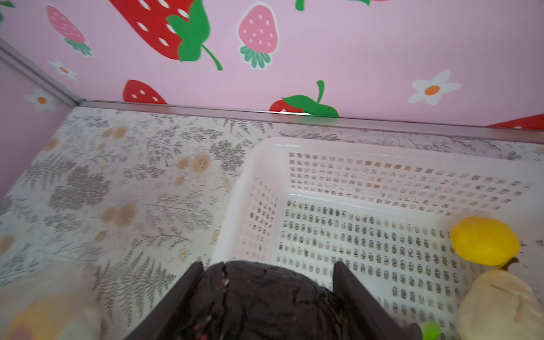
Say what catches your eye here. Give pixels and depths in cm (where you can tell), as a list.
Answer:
- pale garlic bulb (500, 303)
- white mesh basket (382, 150)
- lemon (484, 240): 20.5 cm
- dark avocado (264, 303): 6.9 cm

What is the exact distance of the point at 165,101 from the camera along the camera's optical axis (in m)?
0.512

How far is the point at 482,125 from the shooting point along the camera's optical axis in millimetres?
335

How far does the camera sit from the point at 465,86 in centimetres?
28.7

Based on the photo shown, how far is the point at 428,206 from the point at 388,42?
0.708ft

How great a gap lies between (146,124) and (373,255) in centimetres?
54.4

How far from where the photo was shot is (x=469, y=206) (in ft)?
0.764

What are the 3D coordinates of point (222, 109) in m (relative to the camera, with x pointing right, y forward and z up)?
(-0.114, 0.470, 0.129)

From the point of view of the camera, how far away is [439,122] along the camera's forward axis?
1.147 ft

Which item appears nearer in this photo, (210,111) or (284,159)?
(284,159)

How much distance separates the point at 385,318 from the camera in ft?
0.199

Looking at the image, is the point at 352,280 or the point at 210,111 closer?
the point at 352,280

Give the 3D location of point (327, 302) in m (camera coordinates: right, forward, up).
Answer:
(0.022, 0.072, -0.048)

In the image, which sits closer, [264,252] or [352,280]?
[352,280]

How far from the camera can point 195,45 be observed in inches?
13.60

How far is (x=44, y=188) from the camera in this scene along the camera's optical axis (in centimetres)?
44.9

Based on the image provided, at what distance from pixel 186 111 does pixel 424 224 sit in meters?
0.510

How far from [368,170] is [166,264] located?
0.342 meters
